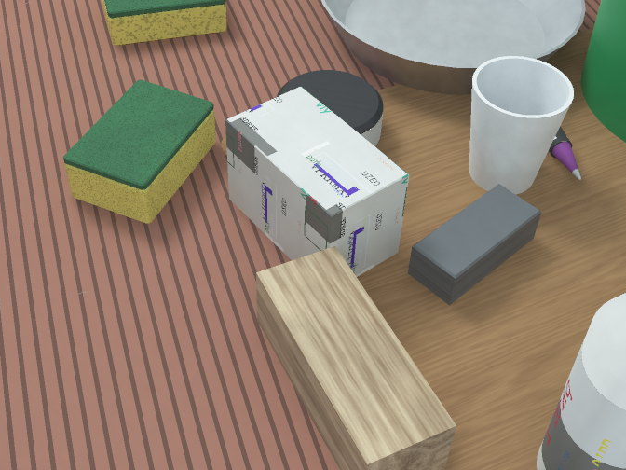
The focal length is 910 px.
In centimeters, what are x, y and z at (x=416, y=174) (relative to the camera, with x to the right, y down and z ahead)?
(8.1, -4.7, 70.4)

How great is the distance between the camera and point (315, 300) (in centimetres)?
55.1

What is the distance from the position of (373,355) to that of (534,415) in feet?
0.375

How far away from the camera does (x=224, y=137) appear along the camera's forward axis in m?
0.727

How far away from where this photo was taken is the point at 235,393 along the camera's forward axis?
561 mm

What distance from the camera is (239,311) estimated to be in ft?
1.986

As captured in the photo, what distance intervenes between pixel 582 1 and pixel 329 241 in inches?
15.15

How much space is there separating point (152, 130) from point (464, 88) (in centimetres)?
26.8

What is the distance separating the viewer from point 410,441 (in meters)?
0.486

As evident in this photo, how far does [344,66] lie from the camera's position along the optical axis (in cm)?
79.9

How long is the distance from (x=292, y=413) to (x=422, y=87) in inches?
13.34

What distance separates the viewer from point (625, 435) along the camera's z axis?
0.444 m

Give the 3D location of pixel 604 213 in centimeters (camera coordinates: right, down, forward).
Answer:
(22.1, -1.7, 68.1)

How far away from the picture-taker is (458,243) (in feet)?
2.009

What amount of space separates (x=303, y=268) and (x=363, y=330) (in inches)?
2.38

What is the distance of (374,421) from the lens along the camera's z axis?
0.494m

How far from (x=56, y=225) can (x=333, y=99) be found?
0.754 ft

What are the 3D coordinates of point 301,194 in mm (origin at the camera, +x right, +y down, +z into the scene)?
(-7, -26, 581)
